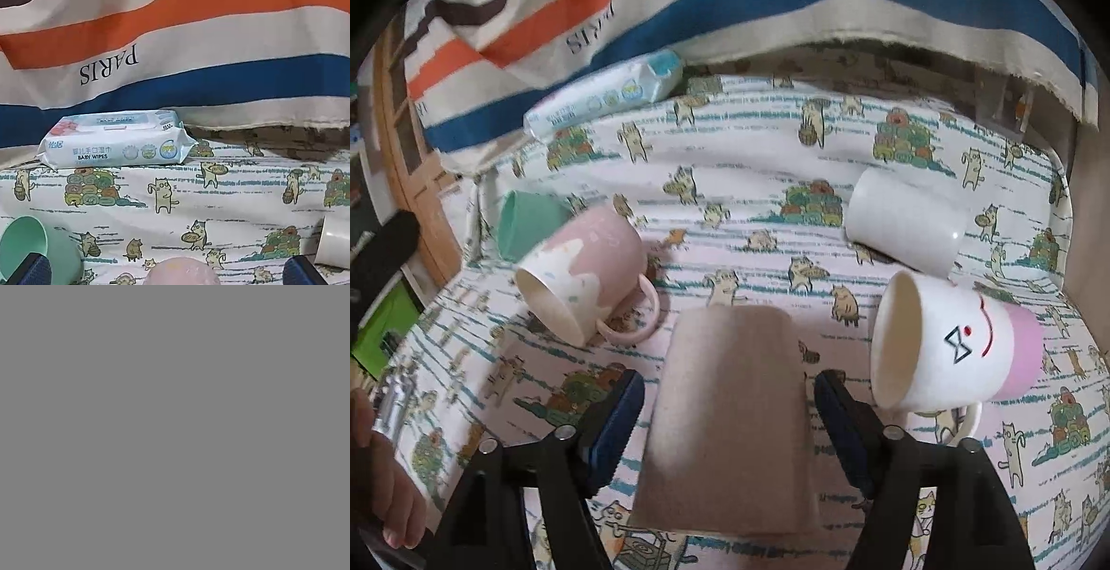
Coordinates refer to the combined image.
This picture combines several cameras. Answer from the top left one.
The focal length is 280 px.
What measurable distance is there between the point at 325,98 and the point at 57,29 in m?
0.41

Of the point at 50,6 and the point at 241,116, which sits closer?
the point at 50,6

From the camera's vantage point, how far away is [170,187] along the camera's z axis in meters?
0.37

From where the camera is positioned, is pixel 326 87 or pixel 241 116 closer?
pixel 326 87

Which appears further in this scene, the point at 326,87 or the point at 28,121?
the point at 28,121

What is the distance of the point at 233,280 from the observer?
341 mm

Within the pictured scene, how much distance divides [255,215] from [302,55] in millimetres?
254

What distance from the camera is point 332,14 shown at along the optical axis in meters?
0.35

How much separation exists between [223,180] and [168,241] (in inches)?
4.66

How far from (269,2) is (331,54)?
12.5 centimetres

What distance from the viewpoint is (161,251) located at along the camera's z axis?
1.270 ft

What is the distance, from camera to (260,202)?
1.277 feet

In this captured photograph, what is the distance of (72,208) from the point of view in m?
0.35

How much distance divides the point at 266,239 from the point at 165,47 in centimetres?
34.4

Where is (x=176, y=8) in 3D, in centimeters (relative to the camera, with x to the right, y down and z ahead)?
(0.3, -21.4, 40.4)

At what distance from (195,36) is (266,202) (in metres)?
0.27

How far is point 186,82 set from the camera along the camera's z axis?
0.43 m

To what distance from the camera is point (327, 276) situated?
33.4 centimetres

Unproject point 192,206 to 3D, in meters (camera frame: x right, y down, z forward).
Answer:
(0.024, 0.089, 0.378)

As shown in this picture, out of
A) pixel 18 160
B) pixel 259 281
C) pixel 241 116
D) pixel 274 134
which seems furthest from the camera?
pixel 274 134

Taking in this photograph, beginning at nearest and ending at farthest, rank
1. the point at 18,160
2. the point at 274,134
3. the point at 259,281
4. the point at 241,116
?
the point at 259,281, the point at 18,160, the point at 241,116, the point at 274,134

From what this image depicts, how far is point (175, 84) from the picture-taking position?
17.27 inches

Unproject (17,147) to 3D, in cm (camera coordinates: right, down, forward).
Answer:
(-24.2, 0.2, 37.6)
